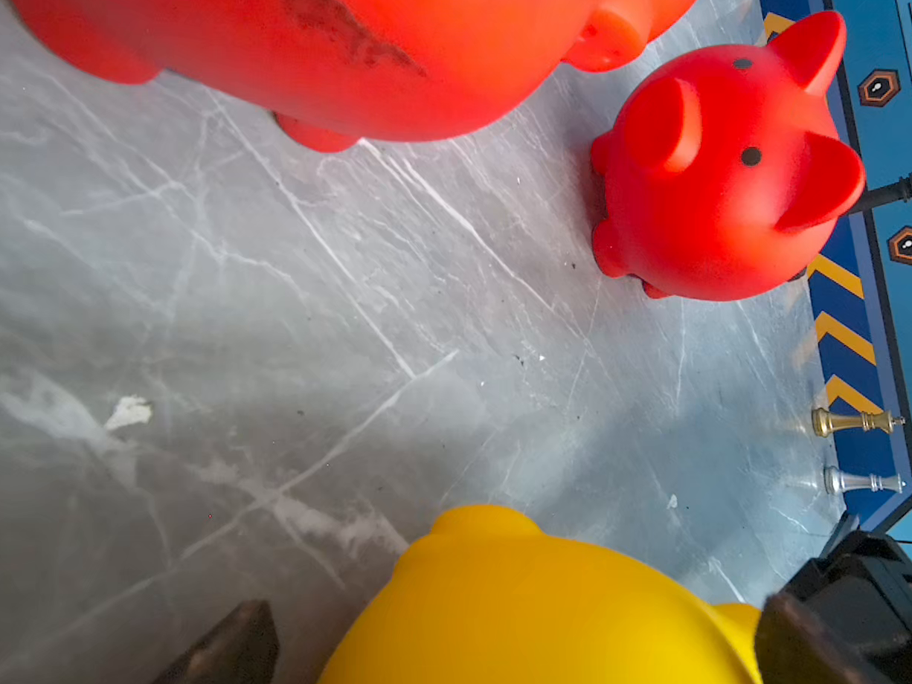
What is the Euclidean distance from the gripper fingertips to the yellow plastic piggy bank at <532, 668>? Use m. I estimate 0.017m.
